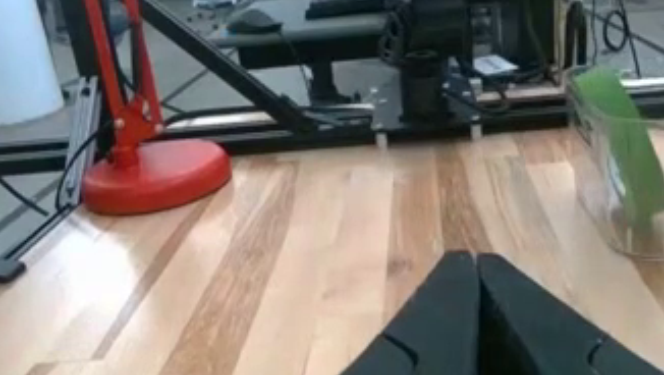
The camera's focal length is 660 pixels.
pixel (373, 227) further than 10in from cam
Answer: yes
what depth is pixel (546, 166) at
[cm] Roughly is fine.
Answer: 63cm
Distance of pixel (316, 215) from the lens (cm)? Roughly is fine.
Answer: 60cm
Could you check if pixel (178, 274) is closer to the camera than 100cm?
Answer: yes
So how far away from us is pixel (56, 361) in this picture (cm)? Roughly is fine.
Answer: 45cm
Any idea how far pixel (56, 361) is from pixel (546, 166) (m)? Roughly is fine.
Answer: 0.45m
